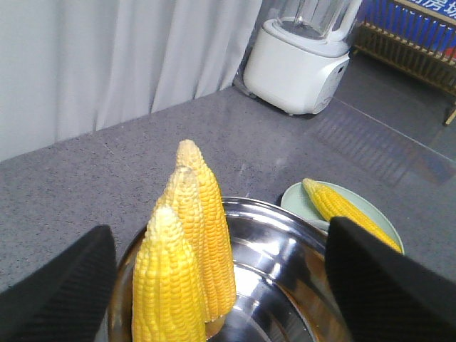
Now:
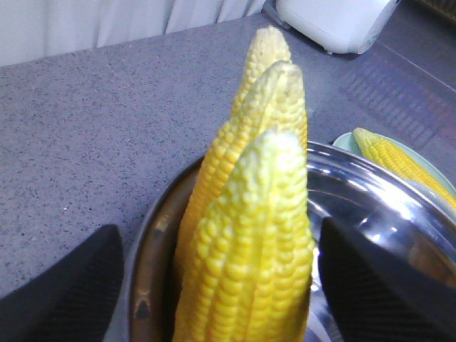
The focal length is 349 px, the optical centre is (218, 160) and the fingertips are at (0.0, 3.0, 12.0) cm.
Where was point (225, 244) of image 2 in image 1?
[146, 262]
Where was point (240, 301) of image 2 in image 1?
[154, 289]
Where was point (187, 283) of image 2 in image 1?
[133, 287]
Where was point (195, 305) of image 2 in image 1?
[136, 296]
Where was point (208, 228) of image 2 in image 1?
[139, 255]
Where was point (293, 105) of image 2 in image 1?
[189, 188]
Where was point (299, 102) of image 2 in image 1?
[193, 186]
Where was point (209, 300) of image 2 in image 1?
[141, 291]
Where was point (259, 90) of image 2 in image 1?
[171, 181]
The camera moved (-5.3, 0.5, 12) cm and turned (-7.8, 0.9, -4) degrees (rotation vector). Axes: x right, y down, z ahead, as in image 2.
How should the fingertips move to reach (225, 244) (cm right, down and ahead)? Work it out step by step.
In image 1: (146, 262)
Lens distortion: small
With the camera's turn undone = (146, 262) rotated by (7.8, -0.9, 4) degrees = (137, 207)
Shift in x = 137 - 225 = -88 px
Pixels from centre = 137 - 218 = -81 px
Depth = (focal length × move right - pixels from centre × move ahead) / shift = (349 × (-5.3) - (-81) × 12) / (-88) = (-1849.7 - (-972)) / (-88) = -877.7 / (-88) = 10.0 cm
Right of the camera = (x - centre x) × depth / focal length = (225 - 218) × 10.0 / 349 = 0.2 cm
Down from the camera = (y - centre y) × depth / focal length = (244 - 160) × 10.0 / 349 = 2.4 cm
From the fingertips = (right, down, depth) - fingertips = (0.2, 2.4, 10.0) - (0.0, 3.0, 12.0) = (0.2, -0.6, -2.0) cm
Between the fingers? maybe
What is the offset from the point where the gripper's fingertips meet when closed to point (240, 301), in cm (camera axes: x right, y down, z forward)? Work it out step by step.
In image 1: (154, 289)
Lens distortion: small
With the camera's turn undone = (154, 289) rotated by (7.8, -0.9, 4) degrees = (144, 233)
Shift in x = 144 - 240 = -96 px
Pixels from centre = 144 - 218 = -74 px
Depth = (focal length × move right - pixels from centre × move ahead) / shift = (349 × (-5.3) - (-74) × 12) / (-96) = (-1849.7 - (-888)) / (-96) = -961.7 / (-96) = 10.0 cm
Right of the camera = (x - centre x) × depth / focal length = (240 - 218) × 10.0 / 349 = 0.6 cm
Down from the camera = (y - centre y) × depth / focal length = (301 - 160) × 10.0 / 349 = 4.0 cm
From the fingertips = (right, down, depth) - fingertips = (0.6, 4.0, 10.0) - (0.0, 3.0, 12.0) = (0.6, 1.0, -2.0) cm
Between the fingers? yes
